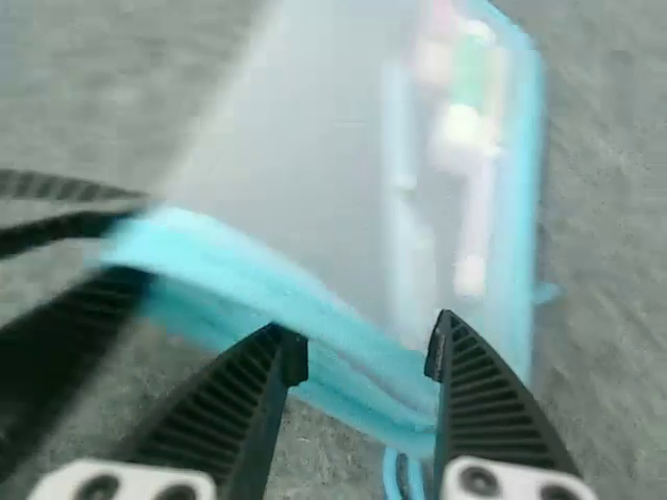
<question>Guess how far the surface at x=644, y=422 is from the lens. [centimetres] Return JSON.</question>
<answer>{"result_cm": 21.7}</answer>
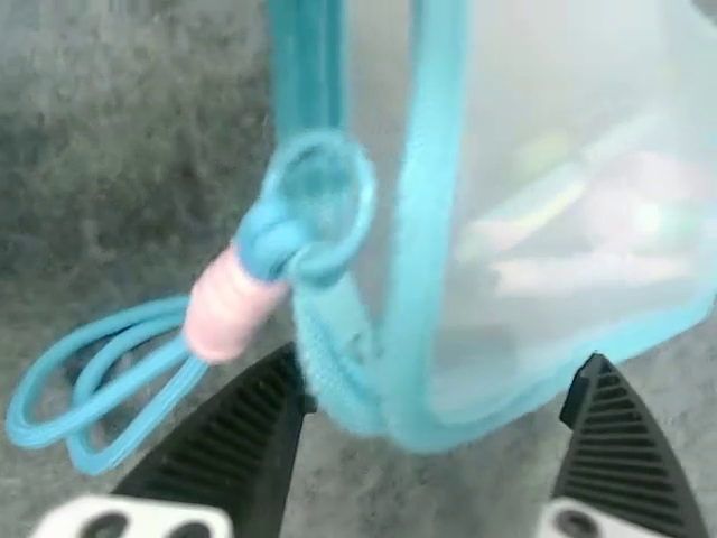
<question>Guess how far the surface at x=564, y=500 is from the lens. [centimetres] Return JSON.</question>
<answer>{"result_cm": 7.7}</answer>
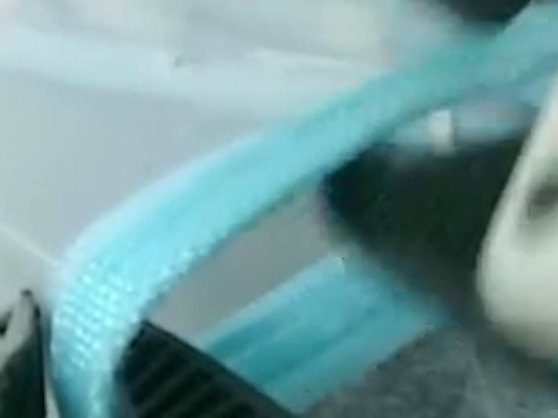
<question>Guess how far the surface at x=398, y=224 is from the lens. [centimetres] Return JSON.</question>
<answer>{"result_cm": 13.0}</answer>
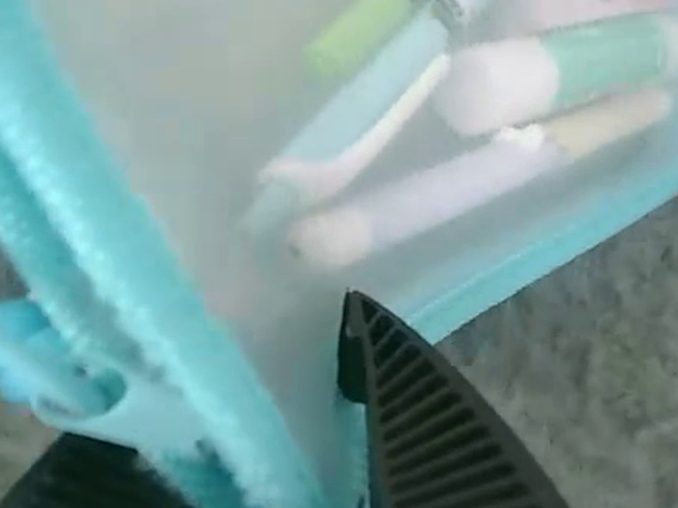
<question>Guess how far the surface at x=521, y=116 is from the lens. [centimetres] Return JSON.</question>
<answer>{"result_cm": 18.5}</answer>
